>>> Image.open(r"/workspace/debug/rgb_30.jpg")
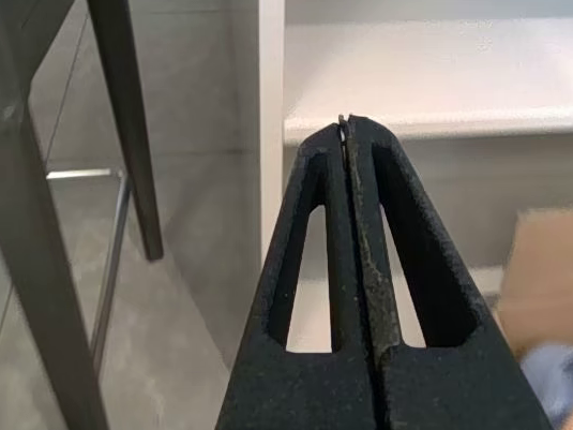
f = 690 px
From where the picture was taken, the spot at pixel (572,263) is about 0.70 m away.
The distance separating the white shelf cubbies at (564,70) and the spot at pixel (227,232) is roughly 0.64 m.
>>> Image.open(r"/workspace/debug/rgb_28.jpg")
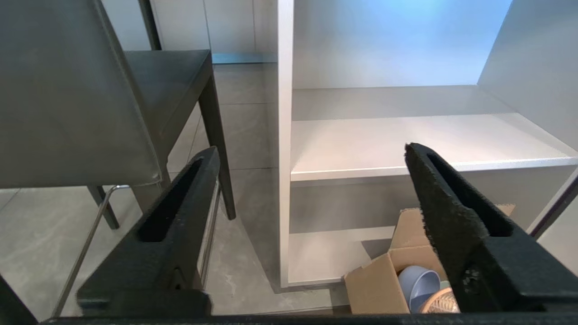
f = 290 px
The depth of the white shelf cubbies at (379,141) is 0.57 m.
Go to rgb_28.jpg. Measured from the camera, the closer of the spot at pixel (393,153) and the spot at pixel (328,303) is the spot at pixel (393,153).
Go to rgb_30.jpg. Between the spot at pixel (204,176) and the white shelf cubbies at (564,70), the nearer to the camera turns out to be the white shelf cubbies at (564,70).
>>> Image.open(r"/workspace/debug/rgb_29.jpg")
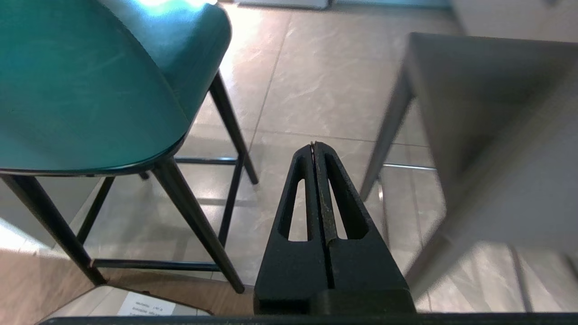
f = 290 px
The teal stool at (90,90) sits 0.28 m from the camera.
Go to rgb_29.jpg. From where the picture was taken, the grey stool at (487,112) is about 0.40 m away.
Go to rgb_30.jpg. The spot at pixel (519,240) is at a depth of 0.67 m.
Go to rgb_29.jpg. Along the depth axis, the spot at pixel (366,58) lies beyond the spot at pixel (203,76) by 1.08 m.
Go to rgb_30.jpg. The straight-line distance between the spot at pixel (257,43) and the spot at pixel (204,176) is 0.76 m.
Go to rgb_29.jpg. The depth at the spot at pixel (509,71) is 0.47 m.
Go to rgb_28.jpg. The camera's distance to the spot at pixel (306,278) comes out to 0.71 m.
